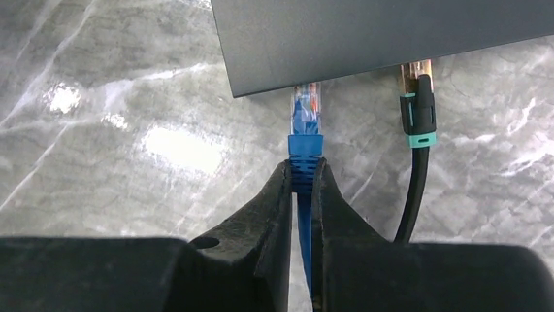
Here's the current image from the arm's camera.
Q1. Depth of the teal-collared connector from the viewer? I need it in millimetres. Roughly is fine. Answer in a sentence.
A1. Along the camera's viewing axis, the teal-collared connector is 154 mm out.

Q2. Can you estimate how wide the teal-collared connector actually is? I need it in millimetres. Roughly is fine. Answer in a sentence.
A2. The teal-collared connector measures 13 mm across.

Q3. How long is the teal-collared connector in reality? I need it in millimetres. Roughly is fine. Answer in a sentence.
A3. At full length, the teal-collared connector measures close to 24 mm.

